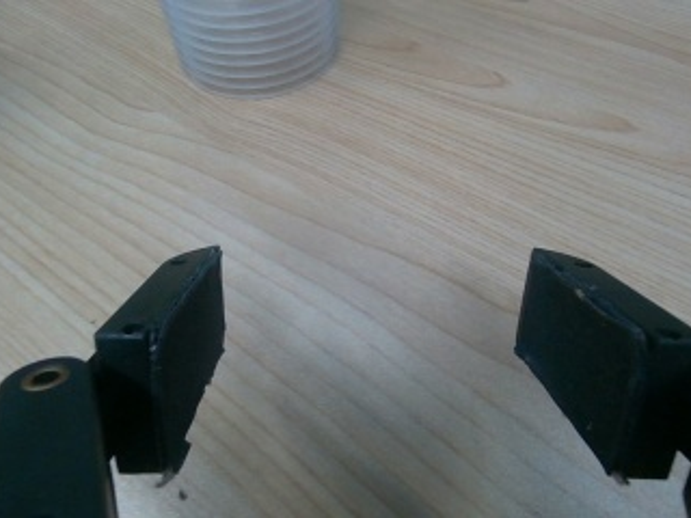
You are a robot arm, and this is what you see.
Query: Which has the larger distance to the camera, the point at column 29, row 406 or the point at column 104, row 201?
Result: point at column 104, row 201
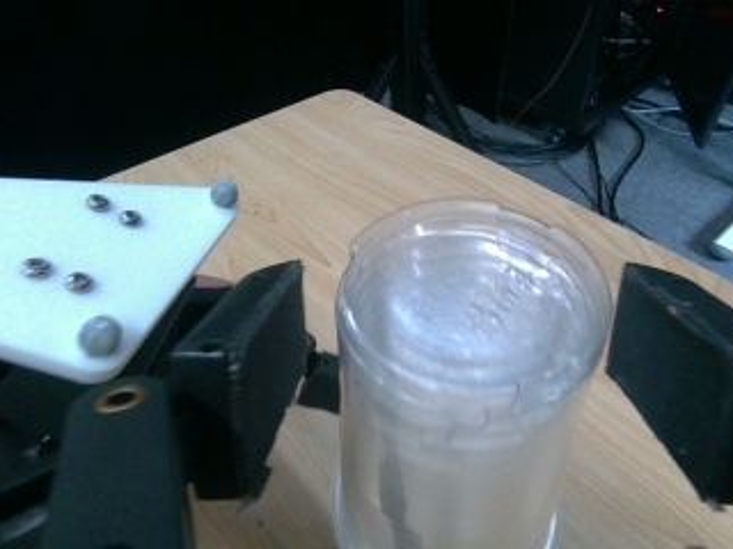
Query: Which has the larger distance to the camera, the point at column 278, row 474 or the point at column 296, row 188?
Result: point at column 296, row 188
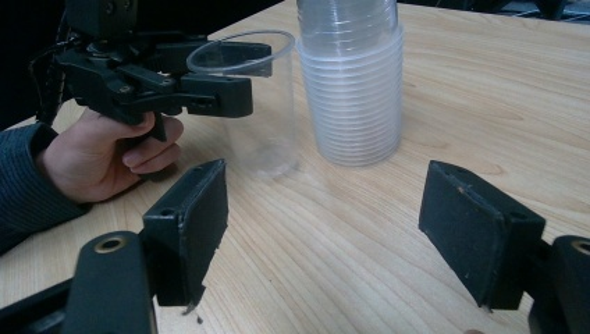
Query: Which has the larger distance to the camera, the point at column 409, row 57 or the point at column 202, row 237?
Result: point at column 409, row 57
